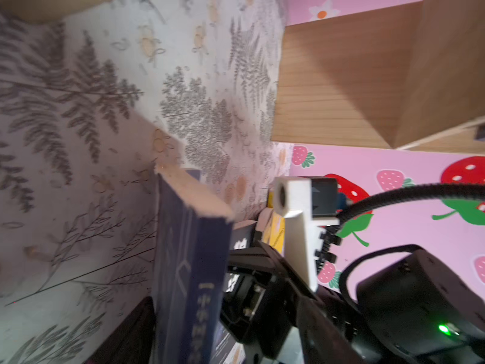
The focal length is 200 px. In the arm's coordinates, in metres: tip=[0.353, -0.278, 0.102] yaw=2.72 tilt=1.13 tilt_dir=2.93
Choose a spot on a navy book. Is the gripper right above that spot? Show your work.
Navy book: pixel (179, 340)
Spot straight below the gripper: (109, 256)
Gap right in the image ~ -0.033 m, ignoring height (the point only appears right of the landing spot because of the viewpoint)
Gap up in the image ~ 0.015 m, ignoring height (the point only appears below the landing spot because of the viewpoint)
Image right, in the arm's axes = (cos(yaw), sin(yaw)) = (cos(2.72), sin(2.72)) = (-0.912, 0.409)
Image up, in the arm's axes = (-sin(yaw), cos(yaw)) = (-0.409, -0.912)
Move = gap right * image right + gap up * image up = -0.033 * (-0.912, 0.409) + 0.015 * (-0.409, -0.912) = (0.024, -0.027) m
Goal = tip + move = (0.353, -0.278) + (0.024, -0.027) = (0.377, -0.305) m
Distance to move = sqrt(0.024**2 + (-0.027)**2) = 0.036 m
Lined up (within 0.02 m)? 0.036 >= 0.02, so no
